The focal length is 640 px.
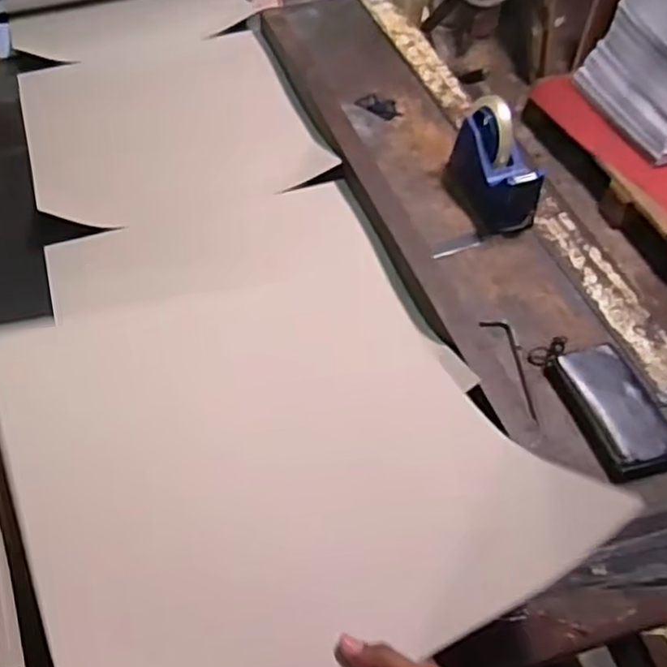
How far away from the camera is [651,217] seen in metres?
2.10

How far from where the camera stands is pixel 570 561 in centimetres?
49.3

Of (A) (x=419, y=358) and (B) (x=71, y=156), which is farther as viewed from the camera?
(B) (x=71, y=156)

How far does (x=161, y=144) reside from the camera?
1.06m

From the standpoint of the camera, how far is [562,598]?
612 millimetres

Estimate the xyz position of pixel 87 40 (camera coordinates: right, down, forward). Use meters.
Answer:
(-0.472, -0.541, 1.214)

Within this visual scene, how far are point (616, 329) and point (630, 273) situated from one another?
1.35m

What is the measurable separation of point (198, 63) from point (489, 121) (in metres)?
0.55

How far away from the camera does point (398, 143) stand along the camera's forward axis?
104.1cm

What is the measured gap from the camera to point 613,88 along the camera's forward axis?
2.39 meters

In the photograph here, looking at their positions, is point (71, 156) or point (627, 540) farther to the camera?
point (71, 156)

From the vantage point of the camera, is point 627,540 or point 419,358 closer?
point 627,540

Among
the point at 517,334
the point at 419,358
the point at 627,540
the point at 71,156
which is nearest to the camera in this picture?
the point at 627,540

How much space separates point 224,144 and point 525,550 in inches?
31.32

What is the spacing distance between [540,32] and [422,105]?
1679 millimetres

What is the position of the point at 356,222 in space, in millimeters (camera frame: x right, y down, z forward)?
(22, -147, 935)

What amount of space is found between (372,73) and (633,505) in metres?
0.92

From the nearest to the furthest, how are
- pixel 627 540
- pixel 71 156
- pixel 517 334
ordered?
pixel 627 540
pixel 517 334
pixel 71 156

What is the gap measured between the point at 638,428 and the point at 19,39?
121.2 centimetres

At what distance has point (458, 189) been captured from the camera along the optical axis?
99.4 cm

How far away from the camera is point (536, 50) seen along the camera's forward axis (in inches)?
102.36

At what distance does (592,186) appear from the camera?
2.33 meters

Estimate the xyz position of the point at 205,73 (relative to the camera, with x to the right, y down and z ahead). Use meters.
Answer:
(-0.239, -0.451, 1.173)
